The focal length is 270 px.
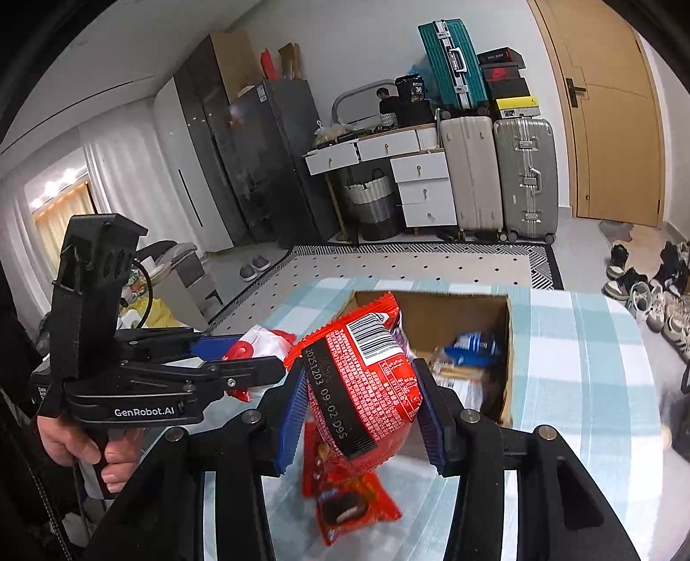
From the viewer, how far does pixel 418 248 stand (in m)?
1.919

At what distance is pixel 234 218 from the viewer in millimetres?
3065

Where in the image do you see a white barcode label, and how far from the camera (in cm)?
[373,338], 11.5 cm

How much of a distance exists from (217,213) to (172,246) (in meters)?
1.283

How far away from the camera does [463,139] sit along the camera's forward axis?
1.438 metres

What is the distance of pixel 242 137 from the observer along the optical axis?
7.146 feet

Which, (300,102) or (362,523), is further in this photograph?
(300,102)

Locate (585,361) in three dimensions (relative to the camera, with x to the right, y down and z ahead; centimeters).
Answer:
(34.9, 11.2, 25.9)

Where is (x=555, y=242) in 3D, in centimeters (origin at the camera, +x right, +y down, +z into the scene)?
(147.8, -29.7, 145.5)

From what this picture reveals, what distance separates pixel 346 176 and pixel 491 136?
49.17 inches

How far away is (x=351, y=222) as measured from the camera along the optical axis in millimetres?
2380

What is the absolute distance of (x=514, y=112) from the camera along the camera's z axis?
4.008 ft

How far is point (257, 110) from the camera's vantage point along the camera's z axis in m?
1.888

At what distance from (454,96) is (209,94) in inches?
96.04

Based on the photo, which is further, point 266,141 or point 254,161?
point 254,161

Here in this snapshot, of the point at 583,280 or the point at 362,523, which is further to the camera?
the point at 583,280

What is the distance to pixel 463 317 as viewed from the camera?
12.71 inches

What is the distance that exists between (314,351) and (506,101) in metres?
1.921
